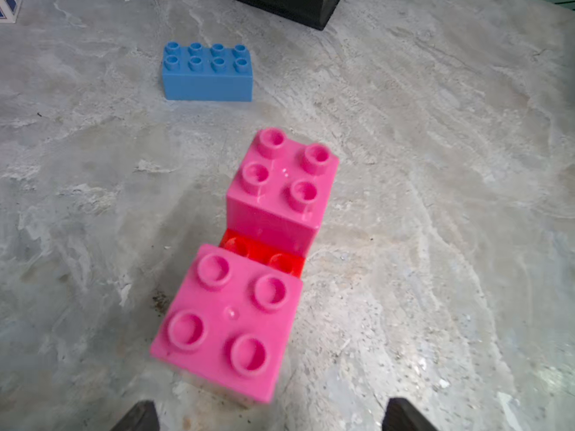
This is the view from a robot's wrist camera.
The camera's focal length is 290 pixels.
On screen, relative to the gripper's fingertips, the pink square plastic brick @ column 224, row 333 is higher.
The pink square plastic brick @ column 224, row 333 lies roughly 3.8 cm from the fingertips.
